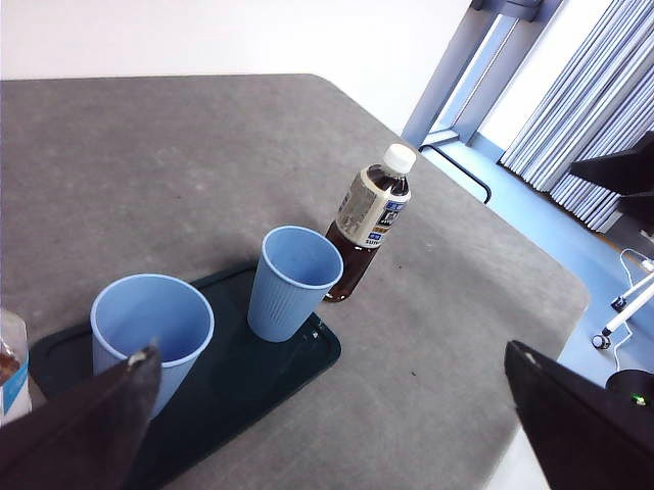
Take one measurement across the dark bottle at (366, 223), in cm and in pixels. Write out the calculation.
True size ≈ 6.1 cm
Endpoints: (339, 207), (385, 235)
Size in pixels = sqrt((385 - 339)^2 + (235 - 207)^2) = 54 px
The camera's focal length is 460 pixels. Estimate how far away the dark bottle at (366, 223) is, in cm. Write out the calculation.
Depth = focal length * true size / size in pixels = 460 * 6.1 / 54 = 52.0 cm
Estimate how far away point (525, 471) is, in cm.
52.1
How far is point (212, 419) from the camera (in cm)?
41.2
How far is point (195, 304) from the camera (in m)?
0.369
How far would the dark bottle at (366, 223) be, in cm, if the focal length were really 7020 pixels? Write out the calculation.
Depth = focal length * true size / size in pixels = 7020 * 6.1 / 54 = 793.0 cm
